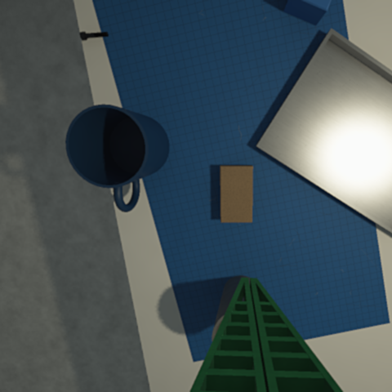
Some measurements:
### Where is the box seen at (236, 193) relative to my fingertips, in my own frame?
0 millimeters to the left / 3 millimeters up / 275 millimeters forward

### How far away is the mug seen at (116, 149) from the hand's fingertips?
341 millimeters

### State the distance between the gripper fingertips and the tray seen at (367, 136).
354 millimeters

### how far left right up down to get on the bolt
187 millimeters to the left / 208 millimeters up

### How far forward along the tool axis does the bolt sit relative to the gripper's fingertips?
283 millimeters

